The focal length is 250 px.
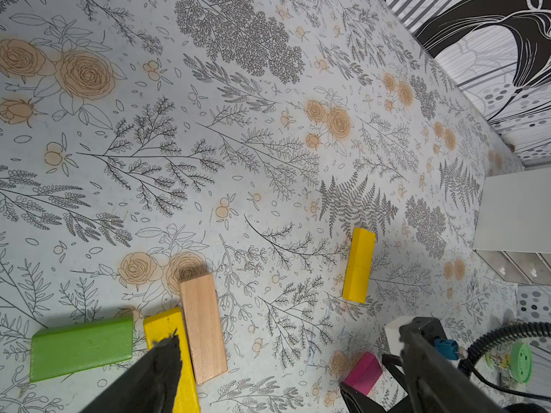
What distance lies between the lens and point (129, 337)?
20.6 centimetres

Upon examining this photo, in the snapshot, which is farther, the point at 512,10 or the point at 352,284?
the point at 512,10

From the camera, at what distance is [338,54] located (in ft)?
1.156

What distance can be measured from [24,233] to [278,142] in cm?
23.6

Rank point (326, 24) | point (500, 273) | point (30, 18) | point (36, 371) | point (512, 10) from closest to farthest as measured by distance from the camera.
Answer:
point (36, 371) < point (30, 18) < point (326, 24) < point (512, 10) < point (500, 273)

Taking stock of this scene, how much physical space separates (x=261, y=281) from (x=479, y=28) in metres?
0.553

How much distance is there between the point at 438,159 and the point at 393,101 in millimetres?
146

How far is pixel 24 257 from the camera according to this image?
7.57 inches

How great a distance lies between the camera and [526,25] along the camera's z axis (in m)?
0.400

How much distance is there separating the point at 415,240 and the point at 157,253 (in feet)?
1.269

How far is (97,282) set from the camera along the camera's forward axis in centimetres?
21.1

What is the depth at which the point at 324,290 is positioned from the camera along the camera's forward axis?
0.315 m

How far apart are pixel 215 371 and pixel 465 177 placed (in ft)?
1.840

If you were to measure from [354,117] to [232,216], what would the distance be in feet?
0.754

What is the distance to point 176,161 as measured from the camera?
24.5 centimetres

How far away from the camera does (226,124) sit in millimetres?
270

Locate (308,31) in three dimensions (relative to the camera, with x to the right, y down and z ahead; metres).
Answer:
(0.045, -0.218, 0.329)

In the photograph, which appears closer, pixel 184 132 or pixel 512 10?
pixel 184 132

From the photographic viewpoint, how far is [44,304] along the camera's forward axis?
0.196 meters

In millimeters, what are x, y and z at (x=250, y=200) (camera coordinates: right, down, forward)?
(-26, -6, 277)

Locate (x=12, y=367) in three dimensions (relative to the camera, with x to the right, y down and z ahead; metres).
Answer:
(-0.189, 0.109, 0.187)

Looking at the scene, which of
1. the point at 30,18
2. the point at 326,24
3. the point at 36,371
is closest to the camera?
the point at 36,371

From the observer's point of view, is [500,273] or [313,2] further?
[500,273]
